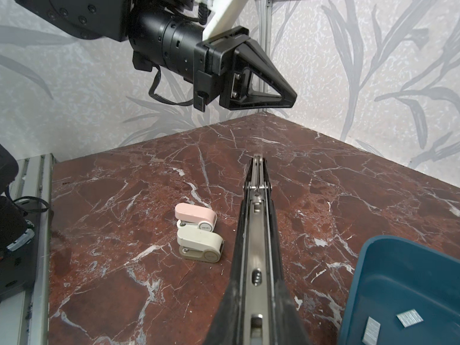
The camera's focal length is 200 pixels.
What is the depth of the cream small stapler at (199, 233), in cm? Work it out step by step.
Physical size ~ 8.0 cm
Opposite edges: (197, 206), (201, 260)
Size in pixels = sqrt((201 - 197)**2 + (260 - 206)**2) = 54 px
Distance = focal length * physical size / size in pixels = 200 * 8.0 / 54 = 29.6 cm
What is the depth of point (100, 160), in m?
0.513
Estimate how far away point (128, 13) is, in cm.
20.9
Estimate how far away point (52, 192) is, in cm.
41.0
